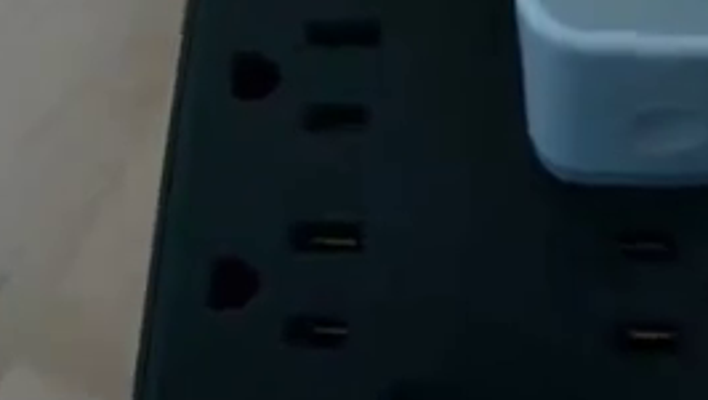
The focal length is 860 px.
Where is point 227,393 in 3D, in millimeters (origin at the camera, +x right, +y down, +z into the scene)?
(-15, 24, 112)

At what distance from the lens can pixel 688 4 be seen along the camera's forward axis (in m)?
0.076

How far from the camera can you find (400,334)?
107 millimetres

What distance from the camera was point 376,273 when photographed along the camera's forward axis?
0.363 ft

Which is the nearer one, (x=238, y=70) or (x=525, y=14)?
(x=525, y=14)

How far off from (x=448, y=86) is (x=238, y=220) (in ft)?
0.106

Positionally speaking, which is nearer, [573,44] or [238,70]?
[573,44]

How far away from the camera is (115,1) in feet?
0.570

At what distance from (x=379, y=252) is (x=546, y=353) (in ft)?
0.082

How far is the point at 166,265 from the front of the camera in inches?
4.71

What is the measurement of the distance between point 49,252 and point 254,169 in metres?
0.056

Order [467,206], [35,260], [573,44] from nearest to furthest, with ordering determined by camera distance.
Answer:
[573,44] → [467,206] → [35,260]

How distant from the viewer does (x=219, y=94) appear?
0.125 meters

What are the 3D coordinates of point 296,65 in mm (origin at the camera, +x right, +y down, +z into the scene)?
(-7, -18, 123)

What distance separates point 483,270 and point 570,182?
0.016m

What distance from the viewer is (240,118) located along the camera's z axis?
0.403 ft

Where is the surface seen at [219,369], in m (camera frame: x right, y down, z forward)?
(-0.016, 0.021, 0.113)

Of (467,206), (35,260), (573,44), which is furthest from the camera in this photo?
(35,260)

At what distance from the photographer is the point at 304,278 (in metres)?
0.113

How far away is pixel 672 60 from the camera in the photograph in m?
0.078

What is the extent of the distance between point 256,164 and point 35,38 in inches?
2.91

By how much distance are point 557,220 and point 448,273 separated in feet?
0.050

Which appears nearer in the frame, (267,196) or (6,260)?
(267,196)
